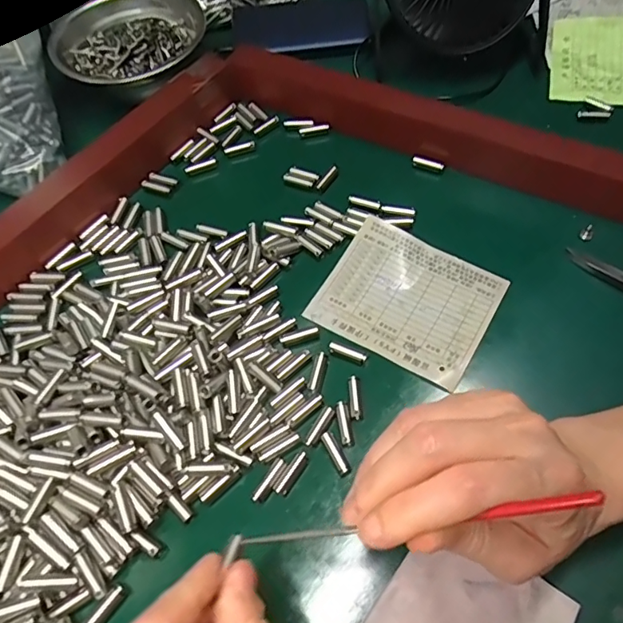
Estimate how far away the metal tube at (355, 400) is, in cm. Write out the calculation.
Edge pixels: (352, 375), (357, 420)
True size ≈ 2.7 cm
Size in pixels = √((357 - 352)² + (420 - 375)²) = 45 px
Focal length ≈ 510 px
Distance from the camera = focal length · true size / size in pixels = 510 · 2.7 / 45 = 30.6 cm
